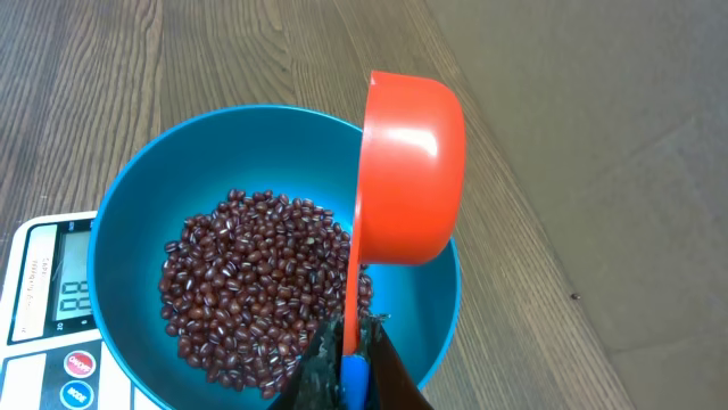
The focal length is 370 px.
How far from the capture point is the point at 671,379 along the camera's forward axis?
29.5cm

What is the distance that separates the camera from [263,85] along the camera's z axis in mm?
362

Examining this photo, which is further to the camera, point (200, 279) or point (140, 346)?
point (200, 279)

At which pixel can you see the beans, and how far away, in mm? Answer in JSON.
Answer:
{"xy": [256, 284], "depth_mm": 207}

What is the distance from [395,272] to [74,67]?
304 mm

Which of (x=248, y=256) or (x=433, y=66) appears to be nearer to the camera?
(x=248, y=256)

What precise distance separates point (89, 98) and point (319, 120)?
0.663 feet

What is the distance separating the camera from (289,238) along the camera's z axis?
0.229 metres

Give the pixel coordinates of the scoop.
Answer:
(411,171)

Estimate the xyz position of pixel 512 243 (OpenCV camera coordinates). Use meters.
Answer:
(0.152, 0.040, 0.370)

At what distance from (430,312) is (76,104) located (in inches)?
11.79

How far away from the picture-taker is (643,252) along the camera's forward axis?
12.32 inches

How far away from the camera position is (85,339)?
0.190 metres

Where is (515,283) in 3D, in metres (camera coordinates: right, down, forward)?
(0.144, 0.074, 0.344)

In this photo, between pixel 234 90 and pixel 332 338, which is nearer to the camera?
pixel 332 338

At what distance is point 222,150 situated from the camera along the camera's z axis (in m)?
0.210

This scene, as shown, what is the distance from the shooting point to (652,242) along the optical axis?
0.307m

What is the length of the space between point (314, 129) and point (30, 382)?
19.0 cm

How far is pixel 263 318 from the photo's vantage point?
197 mm
